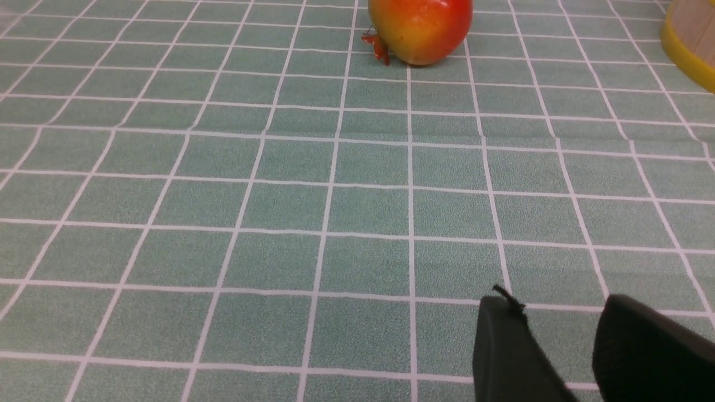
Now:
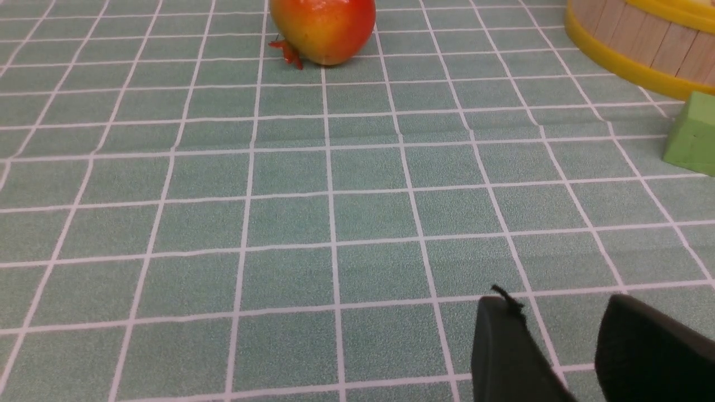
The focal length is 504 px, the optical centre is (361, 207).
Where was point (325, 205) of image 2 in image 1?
[405, 199]
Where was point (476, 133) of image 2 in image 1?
[563, 141]
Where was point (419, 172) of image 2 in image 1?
[500, 176]
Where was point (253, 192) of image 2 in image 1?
[336, 180]
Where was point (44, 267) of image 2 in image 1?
[141, 230]
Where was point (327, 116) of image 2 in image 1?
[410, 112]
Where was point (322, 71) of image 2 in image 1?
[407, 68]
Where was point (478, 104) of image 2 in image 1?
[566, 113]
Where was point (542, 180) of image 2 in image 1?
[629, 196]
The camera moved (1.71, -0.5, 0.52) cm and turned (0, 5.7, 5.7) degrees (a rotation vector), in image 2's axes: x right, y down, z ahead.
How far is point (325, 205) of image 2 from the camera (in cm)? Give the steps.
Same point in image 1: (405, 199)
Lens distortion: small
With the camera's turn undone = (405, 199) rotated by (0, -5.7, -5.7) degrees = (354, 197)
Shift in x = 354 − 325 = 29 px
Pixels from centre = 354 − 361 = -7 px
Depth = (focal length × move right − pixels from centre × move ahead) / shift = (504 × 1.71 − (-7) × 0.52) / 29 = (861.84 − (-3.64)) / 29 = 865.48 / 29 = 29.8 cm
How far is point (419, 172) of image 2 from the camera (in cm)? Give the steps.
Same point in image 1: (500, 176)
Lens distortion: small
With the camera's turn undone = (500, 176) rotated by (0, -5.7, -5.7) degrees = (444, 166)
Shift in x = 444 − 419 = 25 px
Pixels from centre = 444 − 361 = 83 px
Depth = (focal length × move right − pixels from centre × move ahead) / shift = (504 × 1.71 − 83 × 0.52) / 25 = (861.84 − 43.16) / 25 = 818.68 / 25 = 32.7 cm
